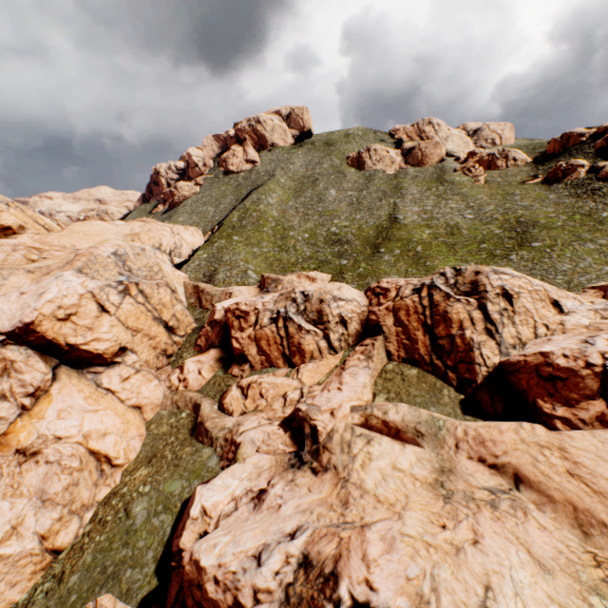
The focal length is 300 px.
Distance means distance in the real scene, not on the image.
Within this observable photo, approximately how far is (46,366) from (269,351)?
21.8m

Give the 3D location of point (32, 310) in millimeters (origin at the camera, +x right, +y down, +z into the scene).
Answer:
(-25636, 584, 28734)

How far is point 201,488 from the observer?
22141mm

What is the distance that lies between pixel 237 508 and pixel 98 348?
2254 centimetres

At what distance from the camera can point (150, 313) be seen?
38.5m

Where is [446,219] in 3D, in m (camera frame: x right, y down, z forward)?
(25.48, -15.08, 54.53)

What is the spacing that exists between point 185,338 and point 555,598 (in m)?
42.4

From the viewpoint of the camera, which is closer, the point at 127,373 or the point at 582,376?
the point at 582,376

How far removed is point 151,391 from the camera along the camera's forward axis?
34125 millimetres

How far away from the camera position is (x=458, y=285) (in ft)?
101

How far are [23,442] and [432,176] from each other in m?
79.7

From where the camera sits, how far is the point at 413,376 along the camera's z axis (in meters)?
28.3

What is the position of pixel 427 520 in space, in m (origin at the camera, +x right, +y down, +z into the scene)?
(6.11, 10.74, 15.10)

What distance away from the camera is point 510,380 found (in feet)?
77.4

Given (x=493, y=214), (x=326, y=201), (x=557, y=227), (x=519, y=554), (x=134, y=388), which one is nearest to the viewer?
(x=519, y=554)

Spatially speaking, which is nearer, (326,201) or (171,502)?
(171,502)

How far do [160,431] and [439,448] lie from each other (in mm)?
26053

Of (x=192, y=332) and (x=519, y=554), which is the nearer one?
(x=519, y=554)

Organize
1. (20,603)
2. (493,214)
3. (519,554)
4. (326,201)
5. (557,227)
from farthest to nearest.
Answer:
(326,201) → (493,214) → (557,227) → (20,603) → (519,554)

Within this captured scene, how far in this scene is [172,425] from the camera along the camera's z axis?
1228 inches

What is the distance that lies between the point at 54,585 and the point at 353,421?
23472 mm

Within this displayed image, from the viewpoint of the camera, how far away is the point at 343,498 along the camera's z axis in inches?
715

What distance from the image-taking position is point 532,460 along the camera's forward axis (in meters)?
18.4
